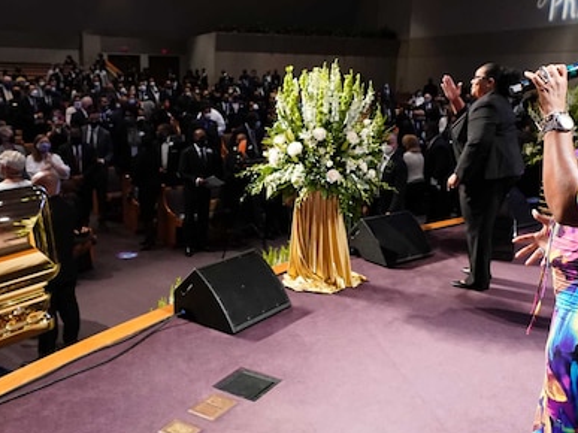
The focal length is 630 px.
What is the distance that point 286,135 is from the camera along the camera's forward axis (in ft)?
15.7

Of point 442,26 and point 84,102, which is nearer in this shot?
point 84,102

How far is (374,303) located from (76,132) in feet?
20.5

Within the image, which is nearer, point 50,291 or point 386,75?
point 50,291

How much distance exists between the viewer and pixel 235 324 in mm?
4047

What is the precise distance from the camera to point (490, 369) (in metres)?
3.74

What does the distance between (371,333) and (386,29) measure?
22.3 meters

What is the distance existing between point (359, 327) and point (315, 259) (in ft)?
2.87

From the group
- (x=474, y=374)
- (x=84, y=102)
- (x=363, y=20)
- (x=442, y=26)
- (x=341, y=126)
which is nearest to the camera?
(x=474, y=374)

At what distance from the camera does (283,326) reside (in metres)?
4.25

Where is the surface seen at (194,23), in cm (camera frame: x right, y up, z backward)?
(-364, 743, -2463)

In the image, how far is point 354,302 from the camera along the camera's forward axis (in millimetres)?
4781

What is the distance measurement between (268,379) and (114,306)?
2602mm

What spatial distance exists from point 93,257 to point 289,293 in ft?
10.5

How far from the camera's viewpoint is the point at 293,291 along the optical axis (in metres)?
4.92

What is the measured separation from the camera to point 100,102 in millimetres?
14058

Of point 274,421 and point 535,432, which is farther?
point 274,421

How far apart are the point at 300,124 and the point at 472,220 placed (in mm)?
1630

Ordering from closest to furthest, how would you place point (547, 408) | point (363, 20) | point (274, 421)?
1. point (547, 408)
2. point (274, 421)
3. point (363, 20)

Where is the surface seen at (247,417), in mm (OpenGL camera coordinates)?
(-207, -994, -3087)

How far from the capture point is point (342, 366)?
3.69 metres

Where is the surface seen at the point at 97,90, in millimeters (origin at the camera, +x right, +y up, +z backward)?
(-5182, 3400, -17193)

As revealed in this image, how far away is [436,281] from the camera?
537cm
